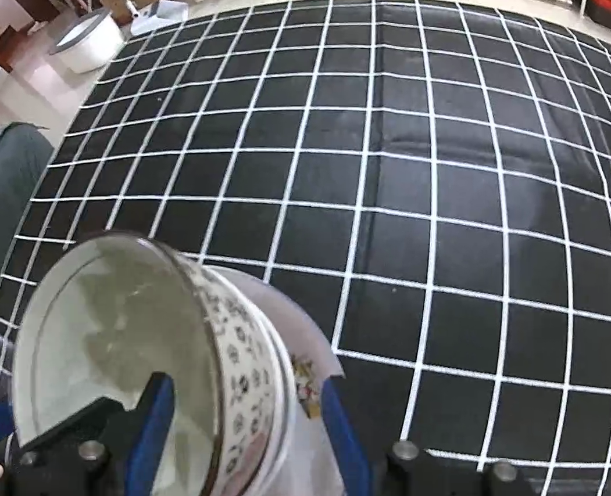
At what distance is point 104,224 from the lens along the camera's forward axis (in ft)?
0.896

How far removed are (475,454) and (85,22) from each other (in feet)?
6.049

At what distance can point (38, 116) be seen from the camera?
1.256 metres

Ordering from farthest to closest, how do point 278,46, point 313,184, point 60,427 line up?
point 278,46, point 313,184, point 60,427

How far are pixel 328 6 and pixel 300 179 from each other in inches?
10.23

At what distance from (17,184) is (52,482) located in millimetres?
643

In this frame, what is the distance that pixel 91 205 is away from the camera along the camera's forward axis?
0.940ft

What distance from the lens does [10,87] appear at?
5.375ft

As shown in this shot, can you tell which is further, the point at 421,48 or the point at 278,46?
the point at 278,46

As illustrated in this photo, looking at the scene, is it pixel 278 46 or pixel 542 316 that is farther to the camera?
pixel 278 46

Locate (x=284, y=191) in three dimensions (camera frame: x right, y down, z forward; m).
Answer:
(-0.014, -0.040, 0.249)

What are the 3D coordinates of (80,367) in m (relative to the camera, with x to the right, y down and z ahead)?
(-0.091, 0.048, 0.117)

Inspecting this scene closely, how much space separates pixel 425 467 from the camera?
6.9 cm

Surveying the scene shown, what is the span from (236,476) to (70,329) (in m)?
0.090

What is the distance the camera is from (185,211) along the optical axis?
0.851 feet

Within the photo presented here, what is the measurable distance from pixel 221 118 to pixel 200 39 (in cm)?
16.8

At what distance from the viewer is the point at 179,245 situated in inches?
9.76

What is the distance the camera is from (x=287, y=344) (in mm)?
168

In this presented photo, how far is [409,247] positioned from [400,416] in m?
0.101

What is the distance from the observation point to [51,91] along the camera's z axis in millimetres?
1332

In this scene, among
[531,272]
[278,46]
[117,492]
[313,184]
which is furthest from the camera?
[278,46]

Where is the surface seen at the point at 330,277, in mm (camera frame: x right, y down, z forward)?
(15, 18, 217)

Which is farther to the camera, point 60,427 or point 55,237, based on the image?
point 55,237
